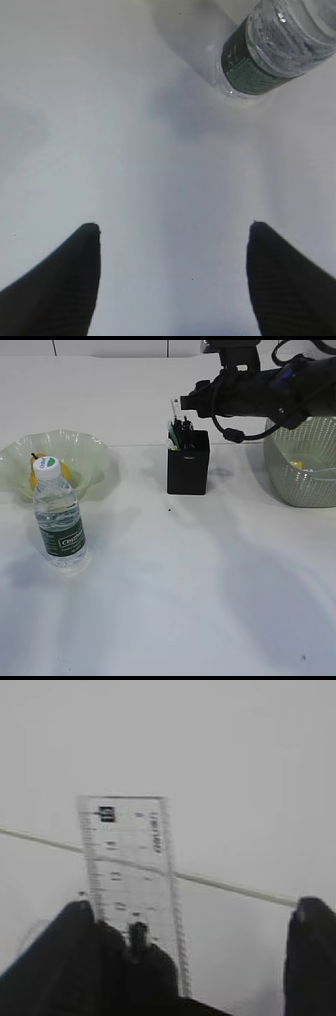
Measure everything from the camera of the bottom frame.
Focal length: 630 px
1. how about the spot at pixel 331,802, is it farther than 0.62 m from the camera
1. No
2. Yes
1
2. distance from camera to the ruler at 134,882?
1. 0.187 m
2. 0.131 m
1
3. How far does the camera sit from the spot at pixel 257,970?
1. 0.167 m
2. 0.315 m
2
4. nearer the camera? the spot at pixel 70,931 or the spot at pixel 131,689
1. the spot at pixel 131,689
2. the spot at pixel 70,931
2
